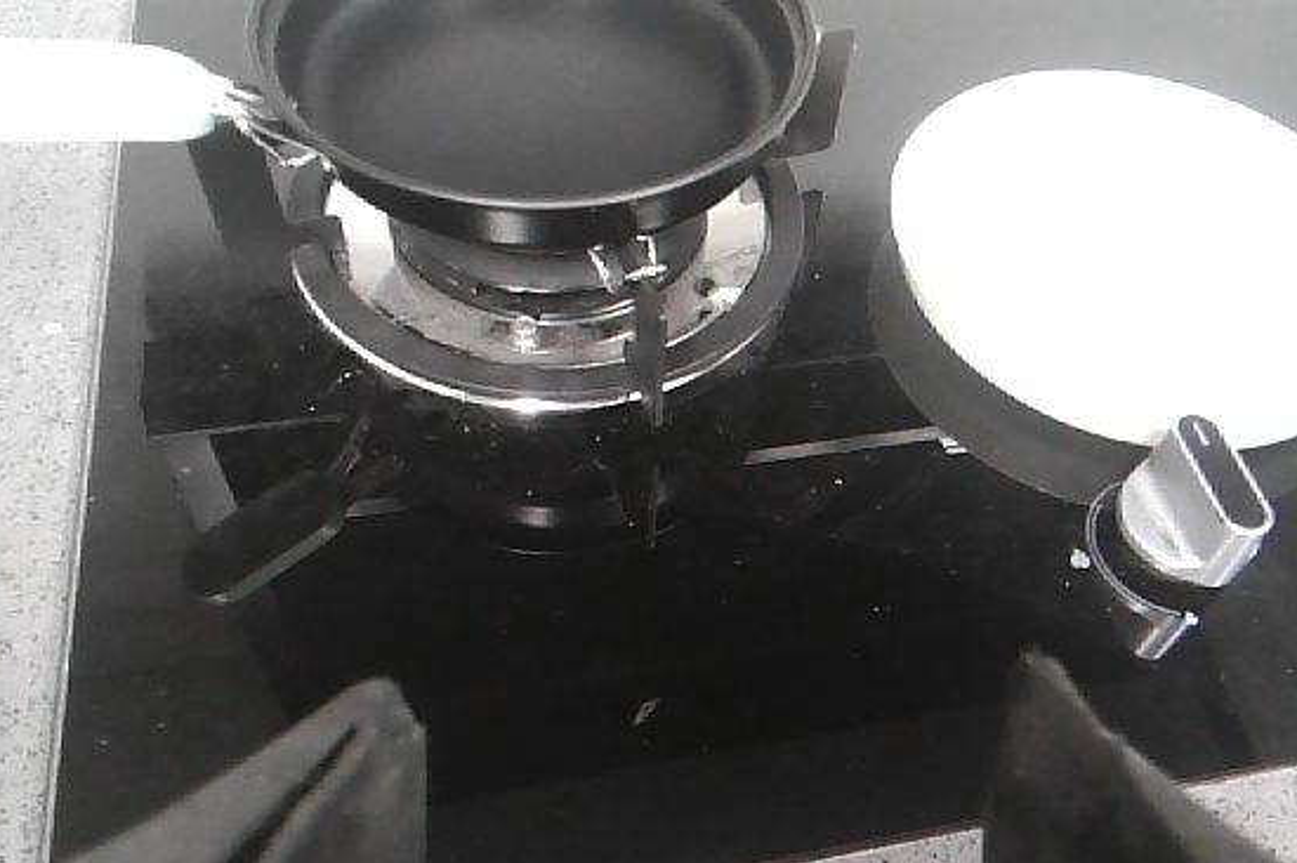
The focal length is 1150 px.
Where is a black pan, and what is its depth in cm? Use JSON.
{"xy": [527, 123], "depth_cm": 34.5}
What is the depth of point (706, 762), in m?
0.306
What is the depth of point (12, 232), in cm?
40.4
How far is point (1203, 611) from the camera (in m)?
0.347
